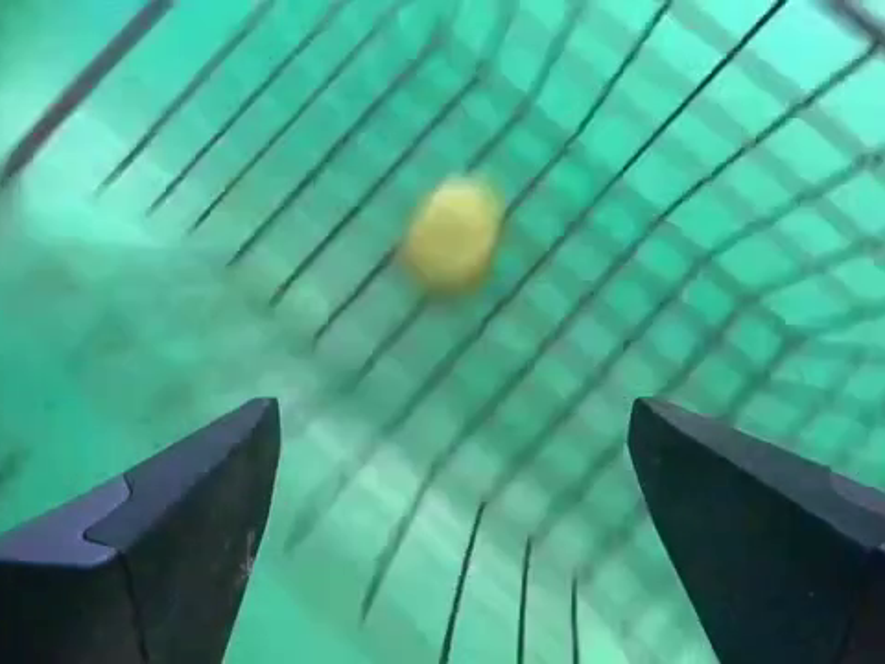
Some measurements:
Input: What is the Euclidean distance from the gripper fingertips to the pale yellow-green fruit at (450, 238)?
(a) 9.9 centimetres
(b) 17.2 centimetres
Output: b
